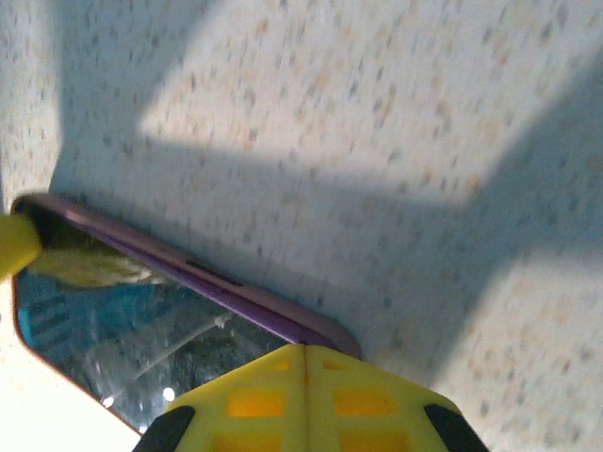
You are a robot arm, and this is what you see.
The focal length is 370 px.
Q: What is the depth value of pixel (168,342)?
A: Depth: 13.3 cm.
Q: I want to know how far pixel (138,245) is from the camera.
A: Roughly 12.5 cm.
Q: From where this photo was taken, how far away is pixel (363,258)?
A: Its depth is about 10.1 cm.
Q: Any idea how far pixel (519,297) is from pixel (454,350)?
A: About 2.1 cm apart.
Q: i need the depth for pixel (62,99)
A: About 14.3 cm from the camera.
Q: Say the depth of pixel (454,350).
A: Somewhere near 9.5 cm.
Q: Say the depth of pixel (89,391).
A: 16.1 cm from the camera.
Q: Roughly how far is pixel (168,342) from pixel (138,245) in the actual scene?
A: roughly 3.7 cm
